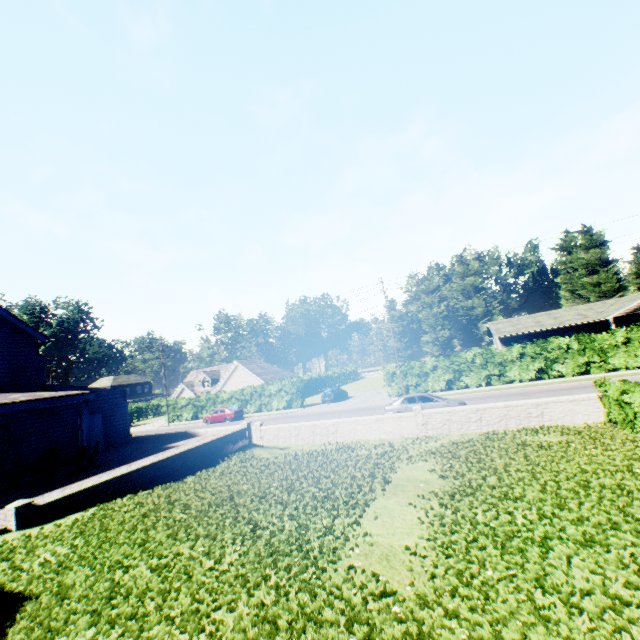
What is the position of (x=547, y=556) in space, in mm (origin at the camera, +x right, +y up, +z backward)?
(3066, -3187, -4312)

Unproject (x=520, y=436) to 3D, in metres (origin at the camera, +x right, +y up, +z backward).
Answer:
(8.28, -4.81, -13.21)

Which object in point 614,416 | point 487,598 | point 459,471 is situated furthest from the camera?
point 614,416

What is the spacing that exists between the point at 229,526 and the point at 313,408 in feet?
94.4

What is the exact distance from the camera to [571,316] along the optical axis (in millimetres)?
39812

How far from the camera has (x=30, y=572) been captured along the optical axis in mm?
6098

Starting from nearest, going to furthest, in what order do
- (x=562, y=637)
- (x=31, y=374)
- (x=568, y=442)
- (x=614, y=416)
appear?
1. (x=562, y=637)
2. (x=568, y=442)
3. (x=614, y=416)
4. (x=31, y=374)

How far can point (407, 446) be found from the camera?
14.4 meters

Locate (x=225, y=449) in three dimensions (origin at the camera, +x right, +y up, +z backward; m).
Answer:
(-4.71, -6.46, -15.95)

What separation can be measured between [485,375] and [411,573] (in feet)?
95.1

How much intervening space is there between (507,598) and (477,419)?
12.9 meters

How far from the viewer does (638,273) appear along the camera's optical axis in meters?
57.0

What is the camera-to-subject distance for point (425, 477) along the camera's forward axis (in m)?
8.77

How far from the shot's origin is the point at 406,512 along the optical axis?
20.7ft

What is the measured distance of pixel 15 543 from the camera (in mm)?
7766

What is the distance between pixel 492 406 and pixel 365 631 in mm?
13883

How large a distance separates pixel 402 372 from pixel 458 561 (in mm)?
29502

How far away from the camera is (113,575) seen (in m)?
5.41

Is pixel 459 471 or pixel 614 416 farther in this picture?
pixel 614 416

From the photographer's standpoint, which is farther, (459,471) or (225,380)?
(225,380)

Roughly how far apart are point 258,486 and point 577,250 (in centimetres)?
9168

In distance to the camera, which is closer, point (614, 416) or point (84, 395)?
point (614, 416)

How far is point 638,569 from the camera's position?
385 cm
